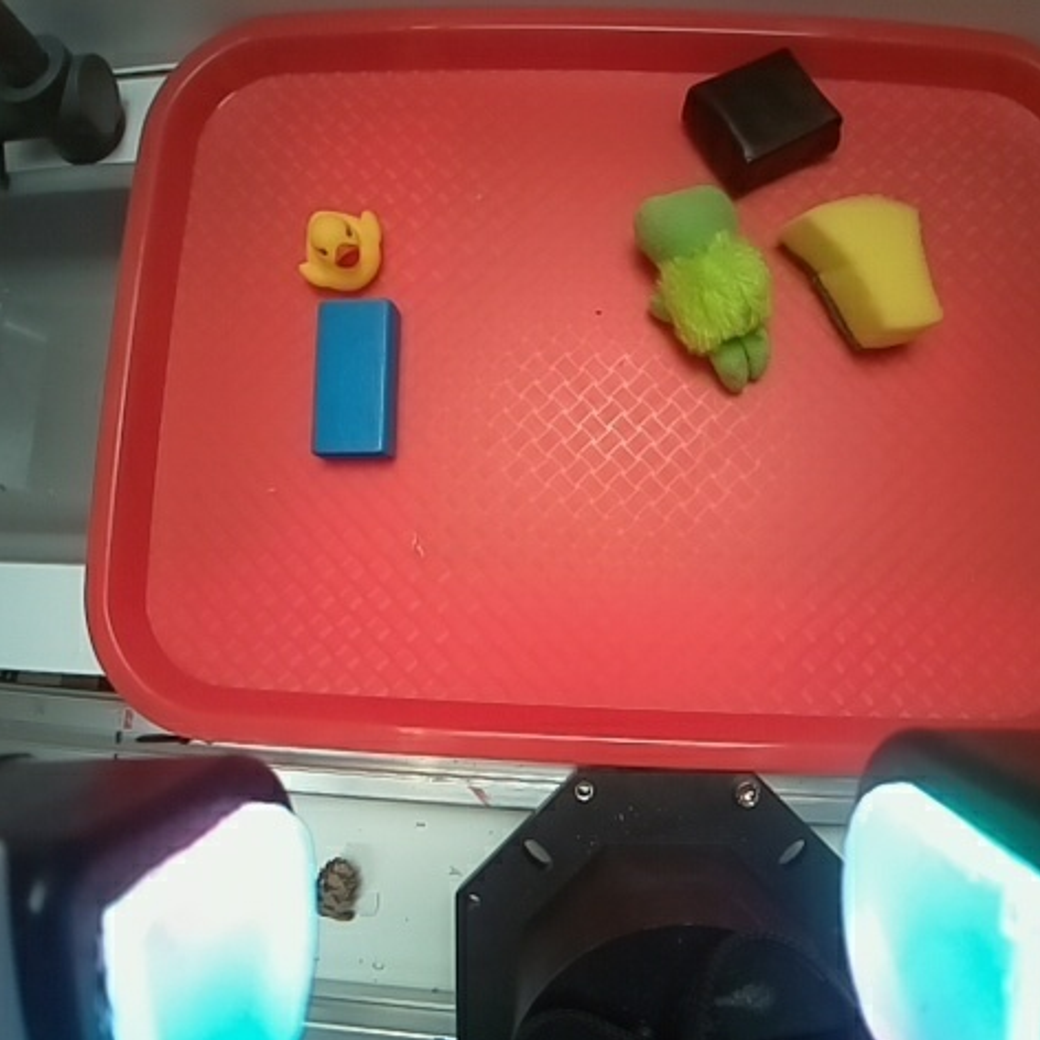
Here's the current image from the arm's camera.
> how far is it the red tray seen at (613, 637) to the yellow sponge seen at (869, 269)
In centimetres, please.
I'd say 16.7cm.
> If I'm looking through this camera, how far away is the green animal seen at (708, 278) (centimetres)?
Maybe 26.2cm.
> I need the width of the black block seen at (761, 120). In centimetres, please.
It measures about 5.3cm.
